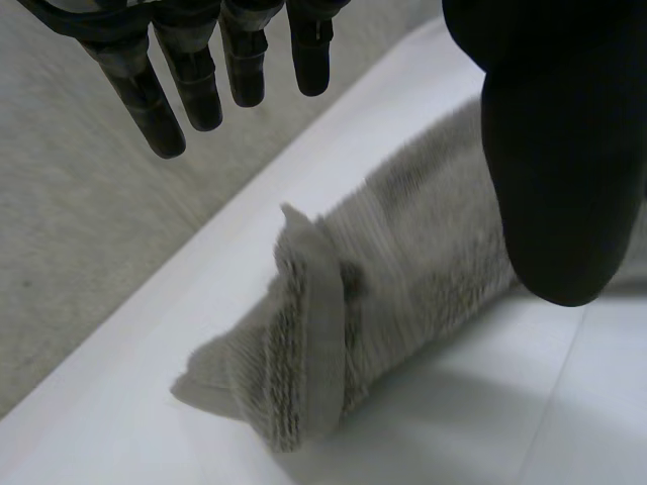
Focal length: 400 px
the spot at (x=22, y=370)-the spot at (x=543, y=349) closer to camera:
The spot at (x=543, y=349)
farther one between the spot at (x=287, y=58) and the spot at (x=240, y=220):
The spot at (x=287, y=58)
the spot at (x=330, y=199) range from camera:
38.6cm
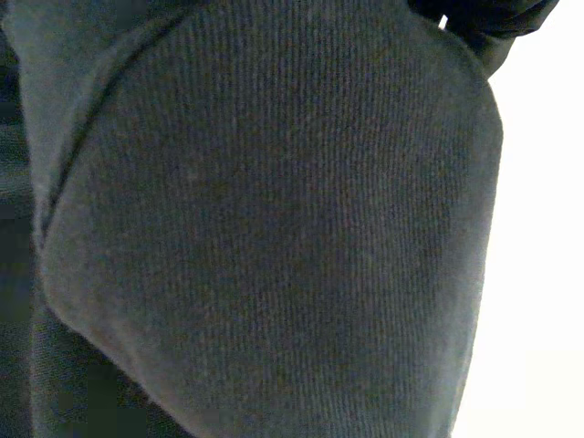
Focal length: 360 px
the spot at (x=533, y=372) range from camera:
45.2cm
